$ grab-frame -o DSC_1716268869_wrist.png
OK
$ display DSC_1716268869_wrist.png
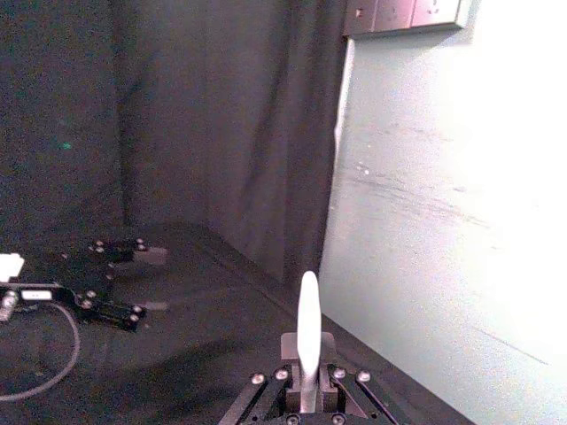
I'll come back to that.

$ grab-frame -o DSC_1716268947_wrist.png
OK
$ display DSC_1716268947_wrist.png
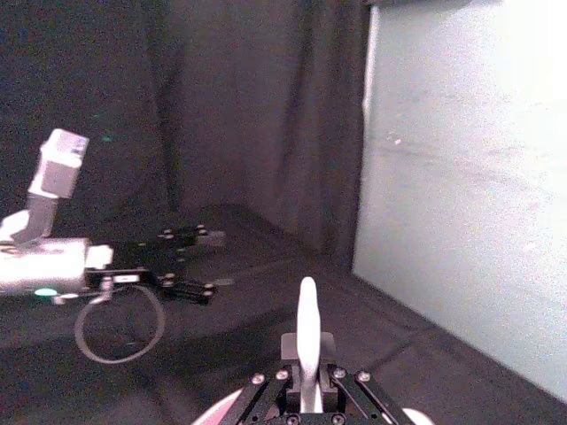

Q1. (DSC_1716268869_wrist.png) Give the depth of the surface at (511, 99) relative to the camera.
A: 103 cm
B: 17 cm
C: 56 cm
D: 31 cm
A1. C

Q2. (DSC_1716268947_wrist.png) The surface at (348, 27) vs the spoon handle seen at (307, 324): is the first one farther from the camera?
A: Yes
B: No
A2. A

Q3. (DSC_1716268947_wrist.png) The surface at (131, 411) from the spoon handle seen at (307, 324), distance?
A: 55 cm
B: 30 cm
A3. B

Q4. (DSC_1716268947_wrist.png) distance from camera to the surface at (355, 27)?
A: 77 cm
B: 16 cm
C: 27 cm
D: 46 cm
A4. A

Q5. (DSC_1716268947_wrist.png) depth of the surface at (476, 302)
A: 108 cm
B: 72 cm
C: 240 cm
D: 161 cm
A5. B

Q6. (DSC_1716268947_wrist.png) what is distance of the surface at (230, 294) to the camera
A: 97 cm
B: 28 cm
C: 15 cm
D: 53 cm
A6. D

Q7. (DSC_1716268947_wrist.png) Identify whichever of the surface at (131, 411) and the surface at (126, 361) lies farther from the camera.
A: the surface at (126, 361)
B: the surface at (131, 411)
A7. A

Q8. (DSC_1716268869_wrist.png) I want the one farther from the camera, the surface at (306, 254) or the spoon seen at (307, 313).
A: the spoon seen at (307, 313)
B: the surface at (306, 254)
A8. B

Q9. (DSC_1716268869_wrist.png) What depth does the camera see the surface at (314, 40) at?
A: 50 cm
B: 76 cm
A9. B

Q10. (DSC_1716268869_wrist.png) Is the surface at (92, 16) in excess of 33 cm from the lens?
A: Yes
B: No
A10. A

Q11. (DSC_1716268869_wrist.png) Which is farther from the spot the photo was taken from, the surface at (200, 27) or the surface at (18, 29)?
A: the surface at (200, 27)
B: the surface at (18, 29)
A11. A

